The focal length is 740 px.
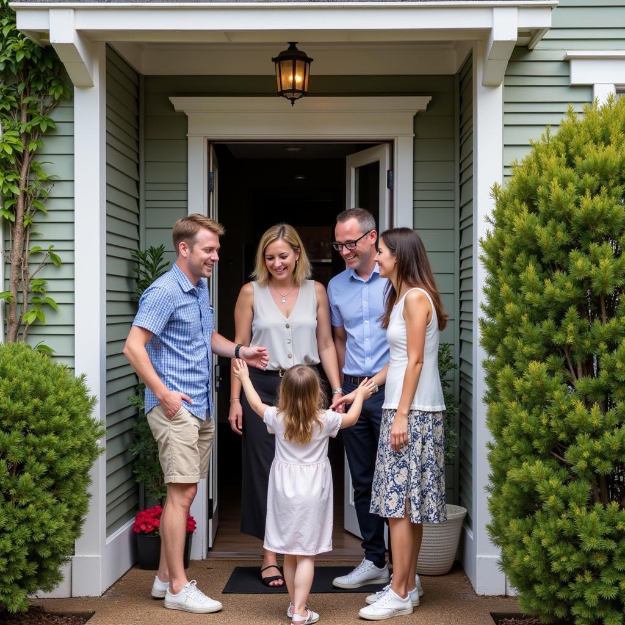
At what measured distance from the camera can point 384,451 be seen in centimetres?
319

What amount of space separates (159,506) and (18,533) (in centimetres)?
121

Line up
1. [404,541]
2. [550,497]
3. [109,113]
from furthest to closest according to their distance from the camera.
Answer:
[109,113] > [404,541] > [550,497]

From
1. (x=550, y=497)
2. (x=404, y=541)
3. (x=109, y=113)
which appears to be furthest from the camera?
(x=109, y=113)

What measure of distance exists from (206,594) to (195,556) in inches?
24.8

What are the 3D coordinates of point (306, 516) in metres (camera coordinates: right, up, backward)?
(-0.02, -0.83, -3.01)

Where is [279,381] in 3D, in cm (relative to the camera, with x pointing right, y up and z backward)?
(-16, -34, -367)

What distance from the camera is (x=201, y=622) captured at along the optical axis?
3160 mm

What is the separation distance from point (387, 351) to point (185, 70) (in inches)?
80.6

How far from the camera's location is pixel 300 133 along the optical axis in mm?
4238

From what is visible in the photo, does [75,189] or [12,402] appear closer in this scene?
[12,402]

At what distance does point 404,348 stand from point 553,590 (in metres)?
1.09

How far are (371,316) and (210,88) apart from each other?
1.71 meters

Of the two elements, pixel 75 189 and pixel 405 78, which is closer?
pixel 75 189

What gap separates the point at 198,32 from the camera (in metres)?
3.44

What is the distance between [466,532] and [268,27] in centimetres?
269

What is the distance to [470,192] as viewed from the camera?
12.7 feet

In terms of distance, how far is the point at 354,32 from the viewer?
134 inches

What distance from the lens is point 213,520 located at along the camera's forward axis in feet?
14.4

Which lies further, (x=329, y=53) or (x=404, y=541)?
(x=329, y=53)

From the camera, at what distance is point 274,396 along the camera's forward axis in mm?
3697

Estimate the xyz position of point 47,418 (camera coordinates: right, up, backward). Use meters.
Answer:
(-1.06, -0.42, -2.96)

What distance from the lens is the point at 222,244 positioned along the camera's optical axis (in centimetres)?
867
